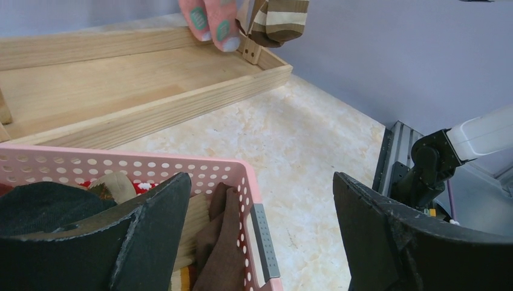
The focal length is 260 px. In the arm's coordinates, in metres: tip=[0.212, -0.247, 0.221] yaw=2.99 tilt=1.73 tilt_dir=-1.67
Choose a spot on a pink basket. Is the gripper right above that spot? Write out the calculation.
Pink basket: at (31, 163)
Spot straight below the gripper: below the image
Offset right in the image ~ -0.203 m
Offset up in the image ~ 0.082 m
Image right, in the arm's axes = (cos(yaw), sin(yaw)) = (cos(2.99), sin(2.99)) = (-0.989, 0.151)
Image up, in the arm's axes = (-sin(yaw), cos(yaw)) = (-0.151, -0.989)
Move = offset right * image right + offset up * image up = -0.203 * (-0.989, 0.151) + 0.082 * (-0.151, -0.989) = (0.188, -0.112) m
New position = tip + move = (0.212, -0.247) + (0.188, -0.112) = (0.400, -0.359) m
Length of the move = sqrt(0.188**2 + (-0.112)**2) = 0.219 m
Lined up (within 0.02 m)? 0.219 >= 0.02, so no
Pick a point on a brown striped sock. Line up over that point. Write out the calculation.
Brown striped sock: at (257, 34)
Spot straight below the gripper: below the image
Offset right in the image ~ 0.008 m
Offset up in the image ~ 0.444 m
Image right, in the arm's axes = (cos(yaw), sin(yaw)) = (cos(2.99), sin(2.99)) = (-0.989, 0.151)
Image up, in the arm's axes = (-sin(yaw), cos(yaw)) = (-0.151, -0.989)
Move = offset right * image right + offset up * image up = 0.008 * (-0.989, 0.151) + 0.444 * (-0.151, -0.989) = (-0.075, -0.438) m
New position = tip + move = (0.212, -0.247) + (-0.075, -0.438) = (0.137, -0.685) m
Length of the move = sqrt((-0.075)**2 + (-0.438)**2) = 0.444 m
Lined up before the move (within 0.02 m)? 0.444 >= 0.02, so no
